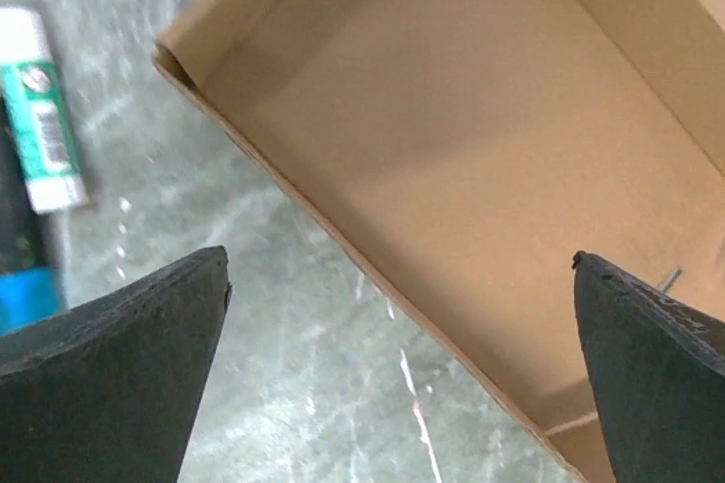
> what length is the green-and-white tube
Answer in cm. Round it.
8
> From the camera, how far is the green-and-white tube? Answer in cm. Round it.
23
